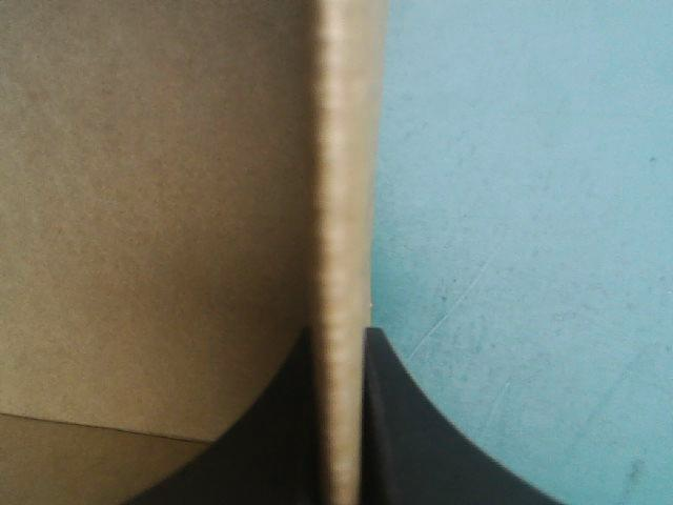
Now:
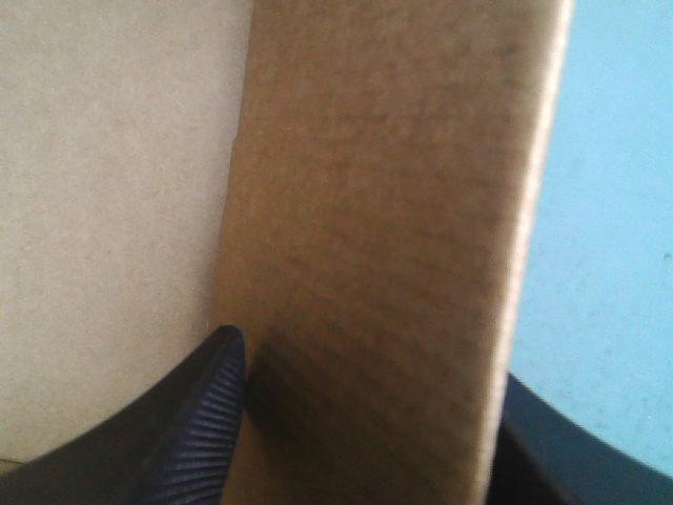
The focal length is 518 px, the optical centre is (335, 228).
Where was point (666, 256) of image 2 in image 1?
[660, 161]
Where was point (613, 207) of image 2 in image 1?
[610, 131]
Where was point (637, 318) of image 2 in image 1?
[647, 214]
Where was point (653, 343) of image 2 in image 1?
[665, 232]
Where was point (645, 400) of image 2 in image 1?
[668, 279]
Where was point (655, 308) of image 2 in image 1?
[660, 204]
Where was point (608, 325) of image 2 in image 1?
[625, 224]
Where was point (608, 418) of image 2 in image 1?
[641, 299]
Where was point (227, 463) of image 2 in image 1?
on the gripper
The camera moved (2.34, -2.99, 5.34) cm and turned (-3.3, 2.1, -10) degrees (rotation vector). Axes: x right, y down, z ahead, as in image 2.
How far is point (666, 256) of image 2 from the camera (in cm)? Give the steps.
Same point in image 1: (660, 161)
Lens distortion: small
With the camera's turn undone = (660, 161) rotated by (3.3, -2.1, 10) degrees = (645, 188)
Shift in y = 188 - 256 = -68 px
Pixels from centre = 188 - 228 = -40 px
Depth = (focal length * move down - pixels from centre * move ahead) / shift = (518 * (-2.99) - (-40) * 5.34) / (-68) = (-1548.82 - (-213.6)) / (-68) = -1335.22 / (-68) = 19.6 cm
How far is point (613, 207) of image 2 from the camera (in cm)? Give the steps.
Same point in image 1: (610, 131)
Lens distortion: small
With the camera's turn undone = (610, 131) rotated by (3.3, -2.1, 10) degrees = (604, 149)
Shift in y = 149 - 207 = -58 px
Pixels from centre = 149 - 228 = -79 px
Depth = (focal length * move down - pixels from centre * move ahead) / shift = (518 * (-2.99) - (-79) * 5.34) / (-58) = (-1548.82 - (-421.86)) / (-58) = -1126.96 / (-58) = 19.4 cm
